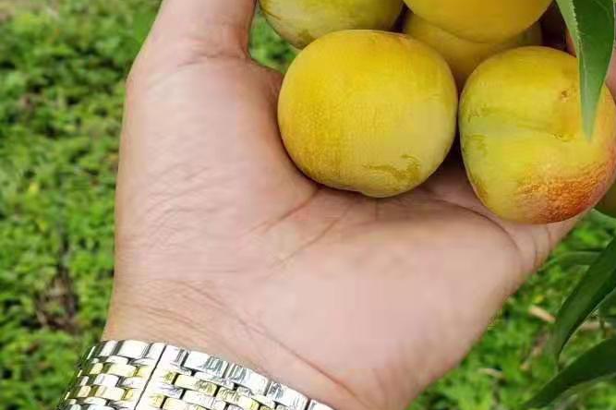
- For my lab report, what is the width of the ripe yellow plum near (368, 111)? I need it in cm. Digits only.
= 3.8
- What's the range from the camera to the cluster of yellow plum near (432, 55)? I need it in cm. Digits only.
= 39.8
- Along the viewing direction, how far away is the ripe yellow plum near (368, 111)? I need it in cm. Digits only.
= 38.5
